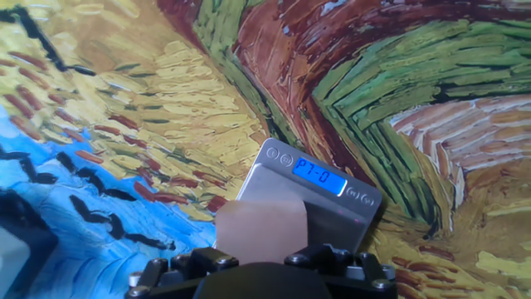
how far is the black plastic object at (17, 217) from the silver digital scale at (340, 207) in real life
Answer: Roughly 0.272 m in a straight line.
